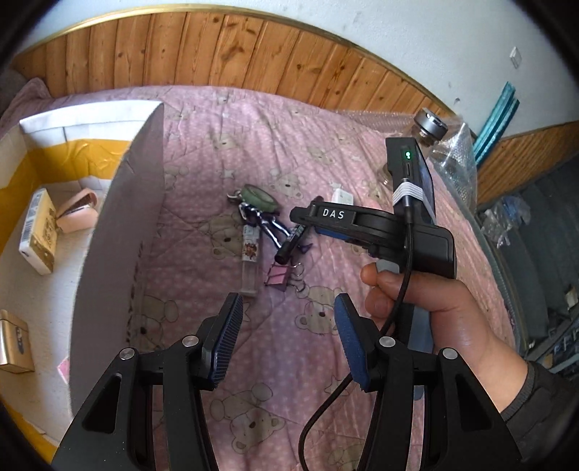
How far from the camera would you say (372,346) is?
0.236ft

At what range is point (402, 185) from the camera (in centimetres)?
14.6

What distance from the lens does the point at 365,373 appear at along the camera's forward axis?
64mm

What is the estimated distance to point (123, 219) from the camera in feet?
0.359

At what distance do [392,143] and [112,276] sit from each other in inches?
8.77

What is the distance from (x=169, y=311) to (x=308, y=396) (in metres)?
0.148

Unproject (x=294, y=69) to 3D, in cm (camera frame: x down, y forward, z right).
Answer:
(-43.2, 44.6, 2.1)

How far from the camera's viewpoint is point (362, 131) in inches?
21.96

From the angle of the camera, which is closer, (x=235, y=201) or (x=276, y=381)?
(x=276, y=381)

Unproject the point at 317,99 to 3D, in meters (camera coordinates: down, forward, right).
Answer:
(-0.392, 0.531, 0.088)

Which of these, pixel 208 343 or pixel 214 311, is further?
pixel 214 311

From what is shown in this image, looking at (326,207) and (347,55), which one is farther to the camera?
(347,55)

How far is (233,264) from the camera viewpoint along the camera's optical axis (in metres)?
0.221

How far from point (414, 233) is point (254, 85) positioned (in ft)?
1.781

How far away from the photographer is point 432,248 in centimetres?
12.2

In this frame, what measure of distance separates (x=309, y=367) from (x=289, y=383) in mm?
25

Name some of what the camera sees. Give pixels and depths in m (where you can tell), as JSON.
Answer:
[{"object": "small clear bottle", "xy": [250, 261]}, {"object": "marker", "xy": [291, 243], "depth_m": 0.235}, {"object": "cream carton", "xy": [38, 232]}, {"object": "pink case", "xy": [78, 214]}, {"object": "keys", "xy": [261, 221], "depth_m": 0.249}, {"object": "tan carton", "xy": [13, 341]}]

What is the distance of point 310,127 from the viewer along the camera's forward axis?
457mm
